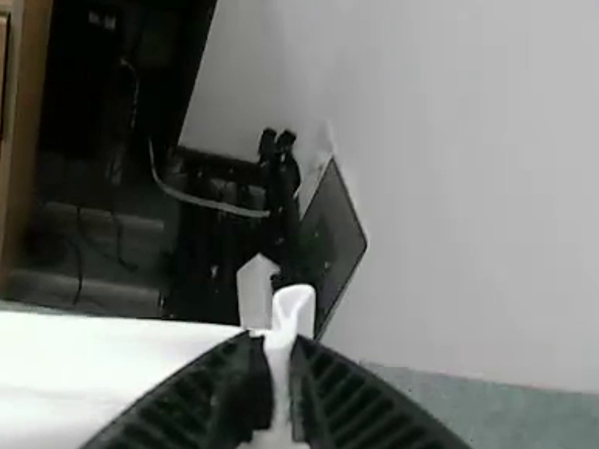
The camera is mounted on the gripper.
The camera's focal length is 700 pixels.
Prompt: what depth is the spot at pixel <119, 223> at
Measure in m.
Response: 1.324 meters.

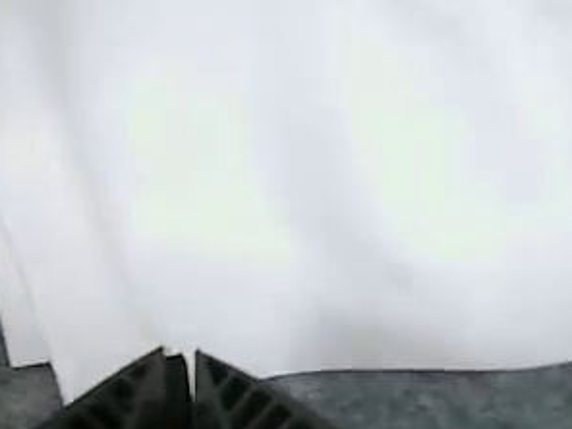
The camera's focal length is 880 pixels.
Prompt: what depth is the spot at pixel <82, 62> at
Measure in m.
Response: 0.140 meters.

